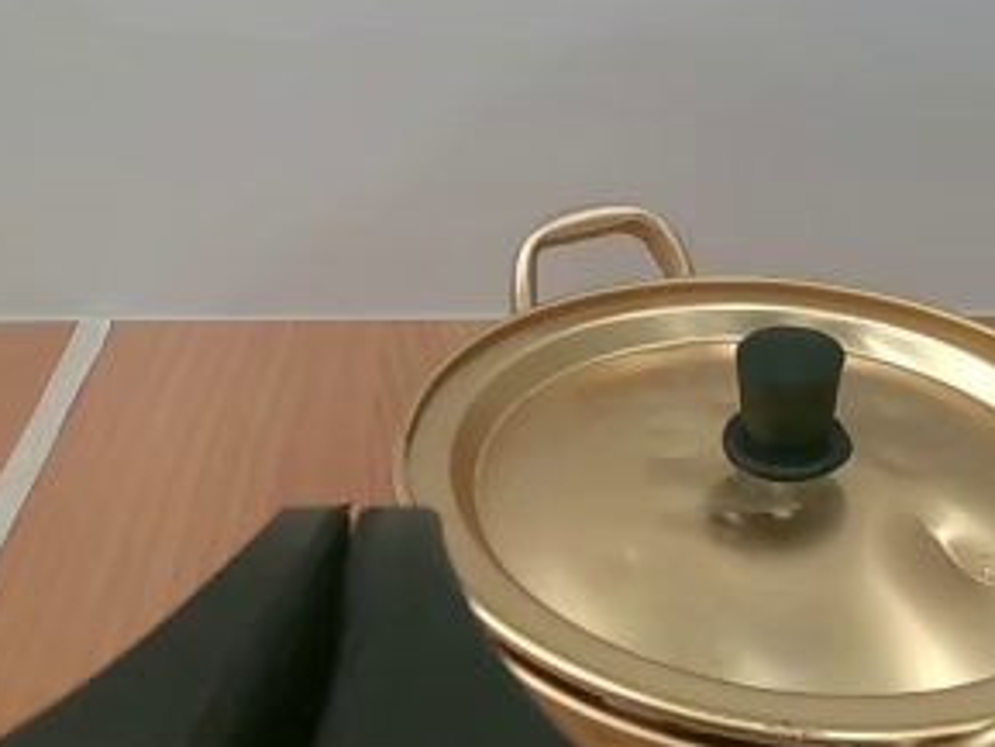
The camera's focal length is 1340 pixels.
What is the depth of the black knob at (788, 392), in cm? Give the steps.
Real size ≈ 3.2 cm
Edges: (788, 328), (788, 480)
Size in pixels = 480 - 328 = 152 px
Distance from the camera = focal length * real size / size in pixels = 1340 * 3.2 / 152 = 28.2 cm
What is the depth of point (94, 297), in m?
0.503
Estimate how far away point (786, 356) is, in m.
0.282
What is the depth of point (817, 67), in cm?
46.4
